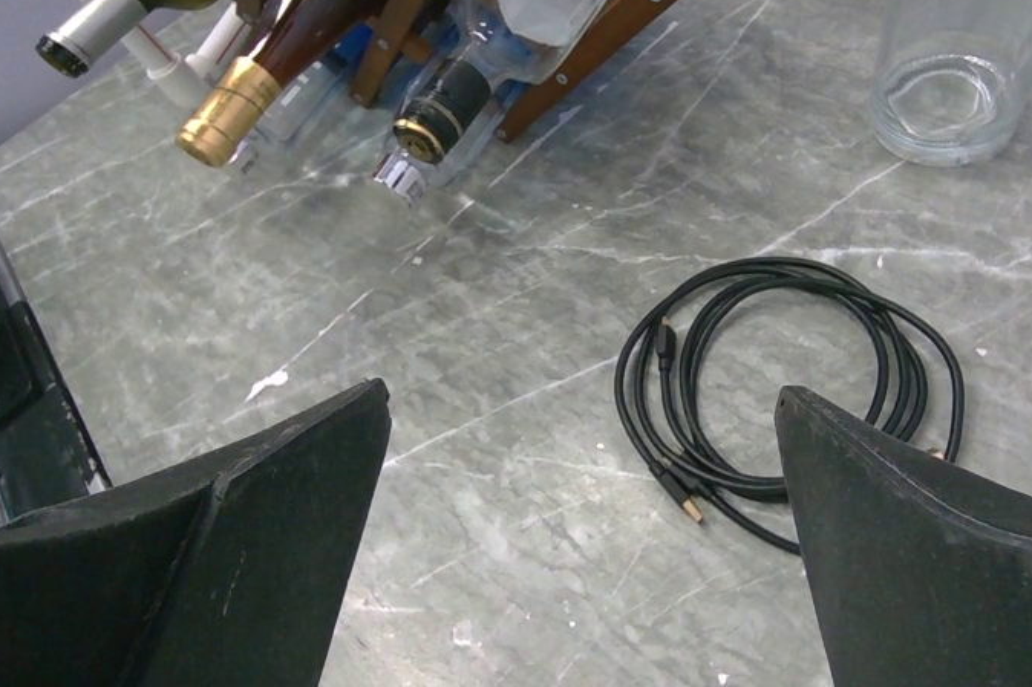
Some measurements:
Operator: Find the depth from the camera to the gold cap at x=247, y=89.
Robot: roughly 38.8 centimetres
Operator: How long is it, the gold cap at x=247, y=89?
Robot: roughly 6.6 centimetres
